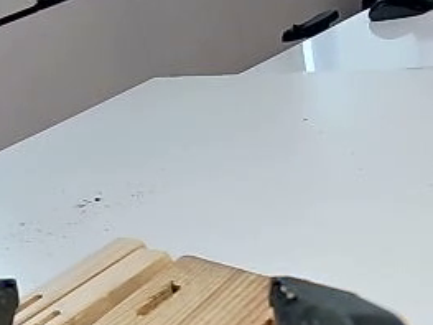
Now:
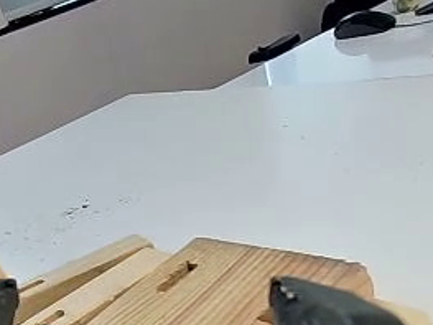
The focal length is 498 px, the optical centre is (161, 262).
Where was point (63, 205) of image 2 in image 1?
[72, 200]
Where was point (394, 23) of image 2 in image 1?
[432, 5]
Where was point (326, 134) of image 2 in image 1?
[344, 134]
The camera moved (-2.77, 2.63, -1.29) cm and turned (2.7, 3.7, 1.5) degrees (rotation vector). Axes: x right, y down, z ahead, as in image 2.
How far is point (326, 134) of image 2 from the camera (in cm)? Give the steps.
Same point in image 1: (344, 134)
Lens distortion: small
Without the rotation = (344, 134) rotated by (-2.7, -3.7, -1.5) degrees = (304, 157)
Disparity in y = 157 - 134 = 23 px
Pixels from centre = 157 - 262 = -105 px
Depth = (focal length * move down - pixels from centre * move ahead) / disparity = (498 * 2.63 - (-105) * (-1.29)) / 23 = (1309.74 - 135.45) / 23 = 1174.29 / 23 = 51.1 cm
